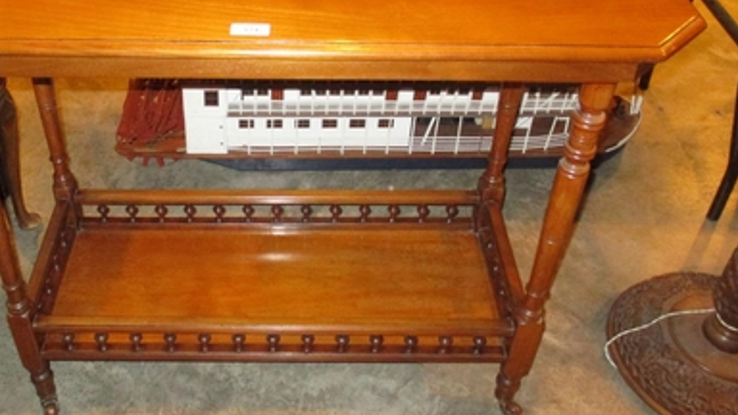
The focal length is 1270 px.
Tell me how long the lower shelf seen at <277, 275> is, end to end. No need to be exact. Approx. 68 cm.
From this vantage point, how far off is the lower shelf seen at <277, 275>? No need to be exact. Approx. 177 cm.
